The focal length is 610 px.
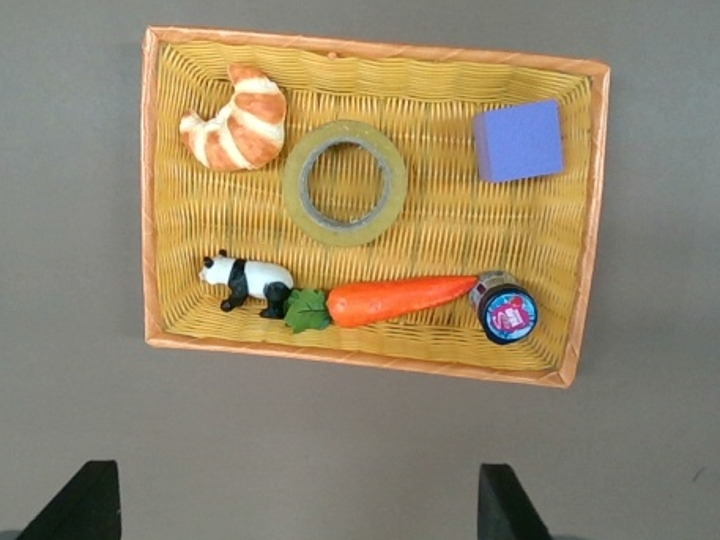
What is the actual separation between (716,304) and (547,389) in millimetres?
182

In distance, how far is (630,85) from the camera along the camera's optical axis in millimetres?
574

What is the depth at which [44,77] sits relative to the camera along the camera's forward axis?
58.1 cm

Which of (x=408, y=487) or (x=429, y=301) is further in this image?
(x=408, y=487)

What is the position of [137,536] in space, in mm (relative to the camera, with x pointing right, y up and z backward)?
(-245, -293, -660)

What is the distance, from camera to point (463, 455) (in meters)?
0.638

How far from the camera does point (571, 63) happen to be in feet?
1.666

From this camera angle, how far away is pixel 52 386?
2.078ft

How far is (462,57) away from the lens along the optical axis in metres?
0.511

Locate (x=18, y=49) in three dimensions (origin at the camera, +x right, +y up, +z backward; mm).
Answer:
(-332, 215, -577)

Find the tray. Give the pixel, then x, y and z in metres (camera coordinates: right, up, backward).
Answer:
[364,49], at (0.004, 0.186, -0.513)

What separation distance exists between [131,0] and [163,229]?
0.221m

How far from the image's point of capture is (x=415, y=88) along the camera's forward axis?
56.0cm

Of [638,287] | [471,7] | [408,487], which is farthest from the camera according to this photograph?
[408,487]

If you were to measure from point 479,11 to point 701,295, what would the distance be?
34.8 cm

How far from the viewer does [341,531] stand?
654mm

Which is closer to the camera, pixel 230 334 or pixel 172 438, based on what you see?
pixel 230 334

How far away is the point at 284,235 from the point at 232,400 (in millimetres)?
183
